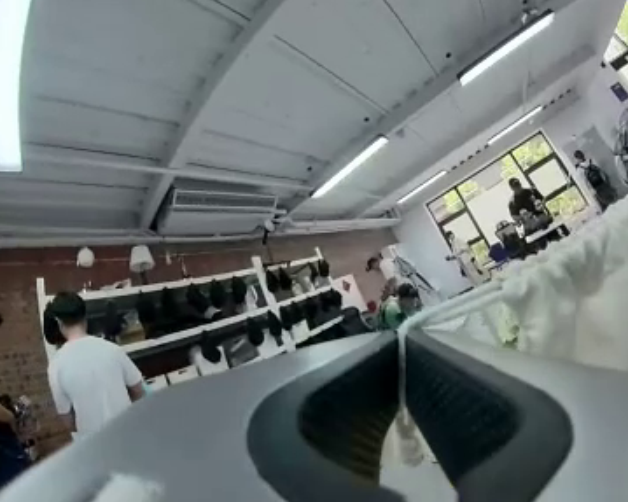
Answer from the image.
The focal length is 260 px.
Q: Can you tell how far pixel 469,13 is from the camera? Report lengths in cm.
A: It's about 146.4 cm away.
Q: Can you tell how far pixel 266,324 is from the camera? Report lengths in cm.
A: It's about 279.7 cm away.
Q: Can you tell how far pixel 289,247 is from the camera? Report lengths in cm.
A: It's about 424.3 cm away.
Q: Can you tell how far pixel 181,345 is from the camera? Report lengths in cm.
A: It's about 245.0 cm away.
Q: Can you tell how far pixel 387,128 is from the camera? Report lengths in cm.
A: It's about 278.8 cm away.
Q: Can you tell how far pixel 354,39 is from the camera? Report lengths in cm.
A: It's about 166.3 cm away.
